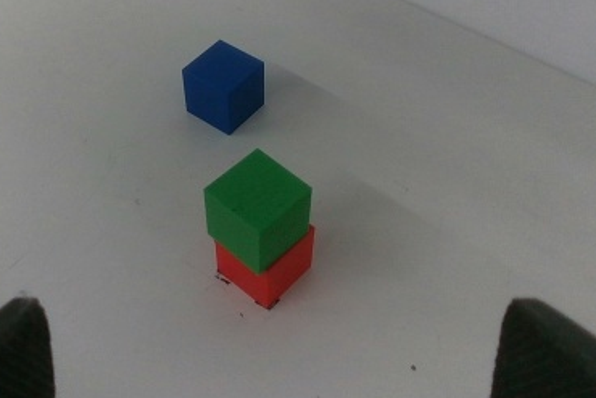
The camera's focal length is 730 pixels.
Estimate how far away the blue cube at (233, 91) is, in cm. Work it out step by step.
True span ≈ 7.3 cm
Edges: (188, 65), (260, 107)
Span in the image = √((260 − 188)² + (107 − 65)²) = 83 px
Depth = focal length × true span / span in the image = 730 × 7.3 / 83 = 64.2 cm
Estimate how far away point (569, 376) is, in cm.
9.3
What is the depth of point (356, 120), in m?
0.622
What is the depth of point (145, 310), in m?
0.502
